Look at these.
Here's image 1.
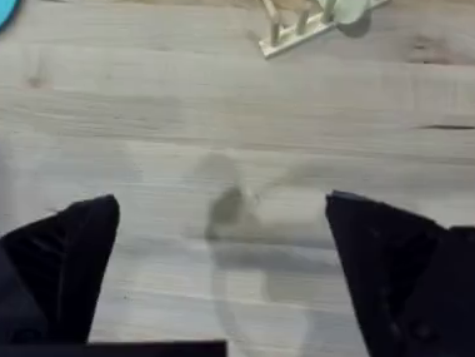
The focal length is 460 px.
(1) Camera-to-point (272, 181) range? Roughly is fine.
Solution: 44 centimetres
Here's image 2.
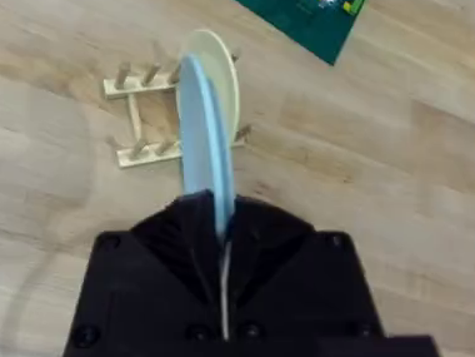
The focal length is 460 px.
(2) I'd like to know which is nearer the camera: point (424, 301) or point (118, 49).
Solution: point (118, 49)
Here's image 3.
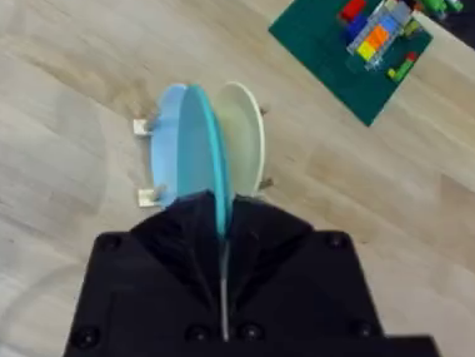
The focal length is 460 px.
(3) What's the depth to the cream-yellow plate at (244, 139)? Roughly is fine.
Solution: 39 centimetres
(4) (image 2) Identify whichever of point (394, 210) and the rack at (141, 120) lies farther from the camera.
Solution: point (394, 210)
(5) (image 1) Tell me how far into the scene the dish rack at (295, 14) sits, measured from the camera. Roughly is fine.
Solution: 44 centimetres
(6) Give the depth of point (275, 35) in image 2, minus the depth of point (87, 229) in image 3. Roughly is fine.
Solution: 9 centimetres
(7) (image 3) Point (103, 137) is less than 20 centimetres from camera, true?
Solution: no
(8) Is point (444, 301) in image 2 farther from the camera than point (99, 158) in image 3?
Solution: yes
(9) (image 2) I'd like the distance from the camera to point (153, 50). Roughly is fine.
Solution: 45 centimetres
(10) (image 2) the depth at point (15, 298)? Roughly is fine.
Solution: 39 centimetres
